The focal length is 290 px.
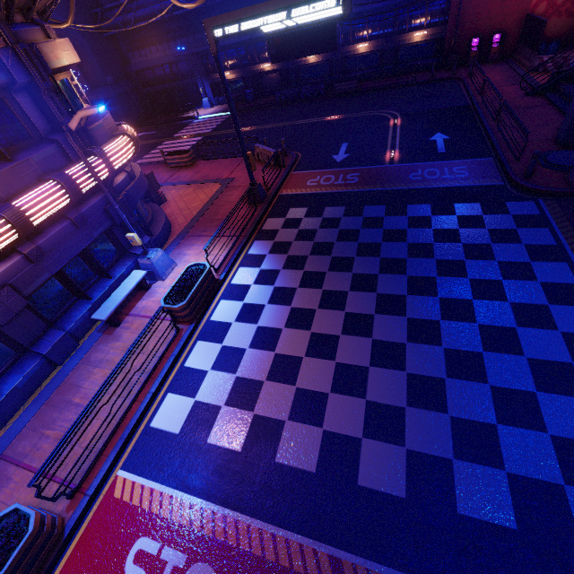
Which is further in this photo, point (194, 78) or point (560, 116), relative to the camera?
point (194, 78)

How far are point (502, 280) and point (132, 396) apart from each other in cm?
1163

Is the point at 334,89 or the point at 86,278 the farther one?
the point at 334,89

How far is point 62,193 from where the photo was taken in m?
8.70

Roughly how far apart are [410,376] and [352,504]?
10.4 feet

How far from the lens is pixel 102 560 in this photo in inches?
231

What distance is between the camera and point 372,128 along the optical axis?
65.9 ft

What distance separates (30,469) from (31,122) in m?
10.0

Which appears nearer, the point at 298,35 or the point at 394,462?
the point at 394,462

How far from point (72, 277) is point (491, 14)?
36.0 m

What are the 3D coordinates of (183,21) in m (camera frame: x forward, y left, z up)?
(31.23, 11.27, 28.84)

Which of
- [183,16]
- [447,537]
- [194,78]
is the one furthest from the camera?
[194,78]

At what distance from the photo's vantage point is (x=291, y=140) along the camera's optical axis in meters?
21.7

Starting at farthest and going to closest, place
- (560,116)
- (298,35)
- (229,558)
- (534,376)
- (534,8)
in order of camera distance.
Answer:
(534,8), (560,116), (298,35), (534,376), (229,558)

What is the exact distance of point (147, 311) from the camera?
10.8 metres

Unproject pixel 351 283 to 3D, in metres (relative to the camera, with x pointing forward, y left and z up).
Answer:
(10.00, -2.23, 0.11)

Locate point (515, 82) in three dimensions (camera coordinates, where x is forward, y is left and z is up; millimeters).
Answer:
(20547, -16341, 14672)

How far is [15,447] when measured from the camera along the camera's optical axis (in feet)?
25.8

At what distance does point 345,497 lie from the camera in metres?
5.84

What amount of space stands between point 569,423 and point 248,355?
759 cm

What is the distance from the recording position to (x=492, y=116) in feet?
55.6

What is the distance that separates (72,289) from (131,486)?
7205mm

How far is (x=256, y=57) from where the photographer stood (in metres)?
30.8
